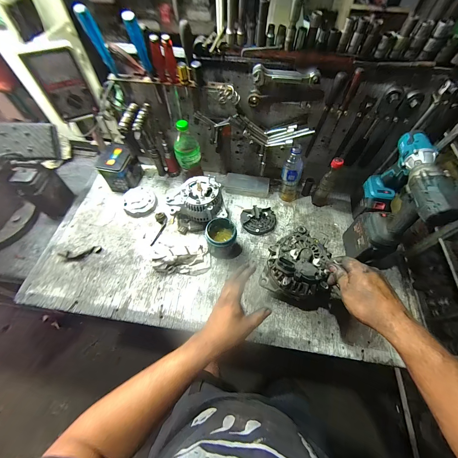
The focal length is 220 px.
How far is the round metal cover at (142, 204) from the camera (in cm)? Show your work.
Edges: (122, 202), (157, 202)
Physical size parallel to the image plane ~ 12.3 cm
Size in the image = 157 - 122 = 35 px
Depth = focal length * physical size / size in the image = 220 * 12.3 / 35 = 77.3 cm
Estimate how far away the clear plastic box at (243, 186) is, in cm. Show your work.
Edges: (223, 182), (269, 189)
Physical size parallel to the image plane ~ 17.6 cm
Size in the image = sqrt((269 - 223)**2 + (189 - 182)**2) = 47 px
Depth = focal length * physical size / size in the image = 220 * 17.6 / 47 = 82.4 cm
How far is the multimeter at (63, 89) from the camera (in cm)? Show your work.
Edges: (42, 50), (84, 116)
Physical size parallel to the image plane ~ 21.5 cm
Size in the image = sqrt((84 - 42)**2 + (116 - 50)**2) = 78 px
Depth = focal length * physical size / size in the image = 220 * 21.5 / 78 = 60.6 cm
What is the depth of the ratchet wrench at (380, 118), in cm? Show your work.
Edges: (401, 87), (350, 166)
Physical size parallel to the image plane ~ 26.5 cm
Size in the image = sqrt((401 - 350)**2 + (166 - 87)**2) = 94 px
Depth = focal length * physical size / size in the image = 220 * 26.5 / 94 = 62.0 cm
